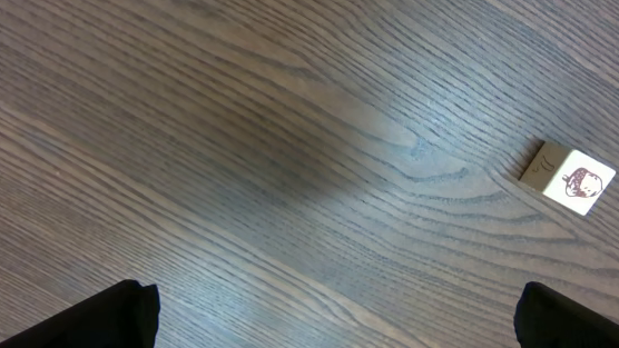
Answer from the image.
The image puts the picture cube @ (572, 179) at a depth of 20.0 cm.
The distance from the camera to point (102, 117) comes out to 23.7 cm.
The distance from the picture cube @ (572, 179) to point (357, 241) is 13.4 cm.
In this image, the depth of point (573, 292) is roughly 24.9 cm.
